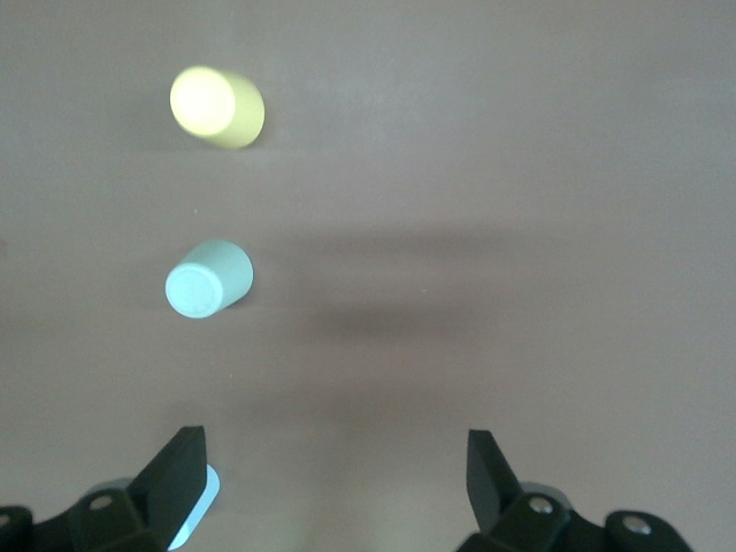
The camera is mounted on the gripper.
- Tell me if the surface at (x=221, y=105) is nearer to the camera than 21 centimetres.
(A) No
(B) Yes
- A
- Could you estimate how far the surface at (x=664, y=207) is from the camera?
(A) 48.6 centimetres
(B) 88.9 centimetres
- A
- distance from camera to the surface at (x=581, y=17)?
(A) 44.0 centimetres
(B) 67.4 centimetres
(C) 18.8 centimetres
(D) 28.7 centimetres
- A
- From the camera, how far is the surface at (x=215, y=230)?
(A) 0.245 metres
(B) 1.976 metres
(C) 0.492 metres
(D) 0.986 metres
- C
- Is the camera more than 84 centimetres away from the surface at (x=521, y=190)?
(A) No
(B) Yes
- A
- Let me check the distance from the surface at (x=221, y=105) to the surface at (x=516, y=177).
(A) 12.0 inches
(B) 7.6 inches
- A
